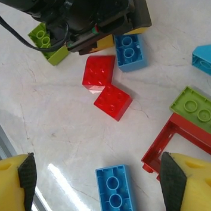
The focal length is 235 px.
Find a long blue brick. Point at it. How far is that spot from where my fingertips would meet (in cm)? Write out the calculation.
Where the fingertips would meet: pixel (97, 166), depth ≈ 9.3 cm
Long blue brick: pixel (115, 193), depth ≈ 22.9 cm
Ahead = object depth − fingertip depth = 22.9 − 9.3 = 13.6 cm
Right of the fingertips ≈ 2.0 cm
Down from the fingertips ≈ 7.9 cm
Straight-line distance = √(ahead² + right² + down²) = √(13.6² + 2.0² + 7.9²) = 15.9 cm
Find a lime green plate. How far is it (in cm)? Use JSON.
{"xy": [207, 114], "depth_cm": 23.8}
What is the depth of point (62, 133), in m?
0.295
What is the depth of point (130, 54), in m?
0.284
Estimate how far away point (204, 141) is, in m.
0.210
